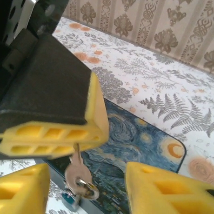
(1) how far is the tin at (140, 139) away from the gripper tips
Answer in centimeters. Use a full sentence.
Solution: The tin at (140, 139) sits 15.5 centimeters from the gripper's fingertips.
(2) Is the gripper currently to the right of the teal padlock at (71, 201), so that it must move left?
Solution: Yes.
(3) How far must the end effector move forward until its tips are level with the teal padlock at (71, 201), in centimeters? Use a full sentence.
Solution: The approach depth from the fingertips to the teal padlock at (71, 201) is about 8.1 centimeters.
